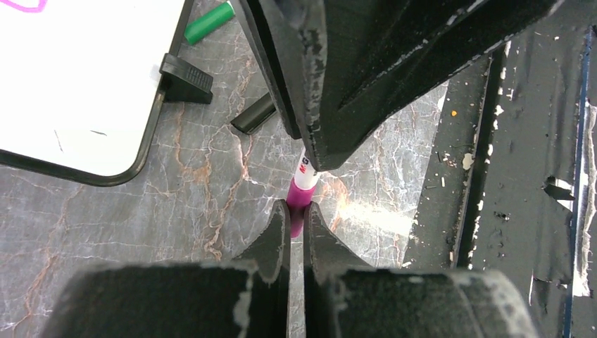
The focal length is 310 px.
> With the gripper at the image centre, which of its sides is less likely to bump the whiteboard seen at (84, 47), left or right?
right
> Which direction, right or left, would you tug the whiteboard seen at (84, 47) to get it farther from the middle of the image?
left
